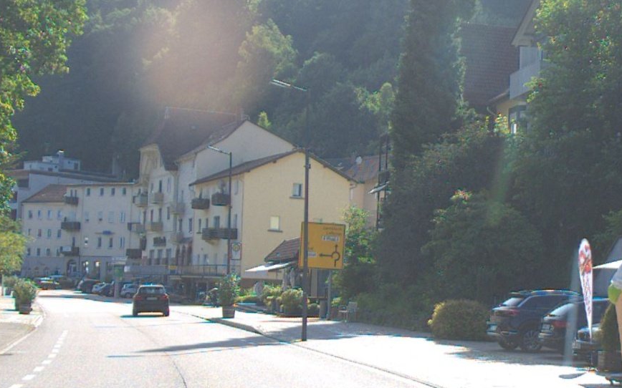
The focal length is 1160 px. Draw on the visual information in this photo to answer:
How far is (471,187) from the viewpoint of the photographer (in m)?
44.5

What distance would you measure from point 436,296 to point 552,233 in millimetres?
5750

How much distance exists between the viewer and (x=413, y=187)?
44519 millimetres

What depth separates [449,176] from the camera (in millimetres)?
44109

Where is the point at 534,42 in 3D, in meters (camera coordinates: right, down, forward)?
(10.13, -6.55, 52.45)

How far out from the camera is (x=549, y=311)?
2795cm

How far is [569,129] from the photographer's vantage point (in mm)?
41661

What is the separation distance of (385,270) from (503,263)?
11.7m

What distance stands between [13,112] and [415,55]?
70.2ft

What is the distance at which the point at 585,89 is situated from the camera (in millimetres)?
39640

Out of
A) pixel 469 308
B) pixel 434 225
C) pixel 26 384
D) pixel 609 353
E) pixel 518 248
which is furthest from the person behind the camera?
pixel 434 225

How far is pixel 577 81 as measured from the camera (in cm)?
4139

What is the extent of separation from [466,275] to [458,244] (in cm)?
104

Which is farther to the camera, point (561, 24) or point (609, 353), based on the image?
point (561, 24)

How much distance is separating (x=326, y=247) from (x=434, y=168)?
8921mm

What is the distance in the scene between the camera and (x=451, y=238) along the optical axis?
40484 mm

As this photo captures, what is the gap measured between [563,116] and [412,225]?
7166mm

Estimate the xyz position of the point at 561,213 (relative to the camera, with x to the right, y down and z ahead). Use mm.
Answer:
(9106, 670, 41711)

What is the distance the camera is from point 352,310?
49.1m

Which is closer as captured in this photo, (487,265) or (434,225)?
(487,265)

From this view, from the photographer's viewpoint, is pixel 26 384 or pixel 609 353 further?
pixel 609 353

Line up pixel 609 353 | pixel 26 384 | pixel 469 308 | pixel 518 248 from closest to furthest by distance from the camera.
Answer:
pixel 26 384 → pixel 609 353 → pixel 469 308 → pixel 518 248

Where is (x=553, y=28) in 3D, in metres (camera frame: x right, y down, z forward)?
(8.87, -5.76, 42.24)
